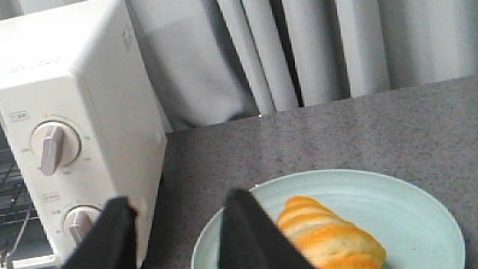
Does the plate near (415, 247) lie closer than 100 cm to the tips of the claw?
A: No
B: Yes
B: Yes

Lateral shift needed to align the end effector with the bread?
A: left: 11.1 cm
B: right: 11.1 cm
B: right: 11.1 cm

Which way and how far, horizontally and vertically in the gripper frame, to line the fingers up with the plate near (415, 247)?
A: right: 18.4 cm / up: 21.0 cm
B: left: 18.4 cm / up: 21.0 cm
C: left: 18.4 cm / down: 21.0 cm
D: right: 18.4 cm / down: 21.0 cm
D: right: 18.4 cm / down: 21.0 cm

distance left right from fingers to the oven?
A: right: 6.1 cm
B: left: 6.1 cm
B: left: 6.1 cm

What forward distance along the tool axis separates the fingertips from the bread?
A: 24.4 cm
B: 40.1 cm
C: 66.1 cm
A: 24.4 cm

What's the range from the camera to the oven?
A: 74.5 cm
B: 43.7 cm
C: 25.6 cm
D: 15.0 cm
B: 43.7 cm

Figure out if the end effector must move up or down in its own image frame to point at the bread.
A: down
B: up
A: down

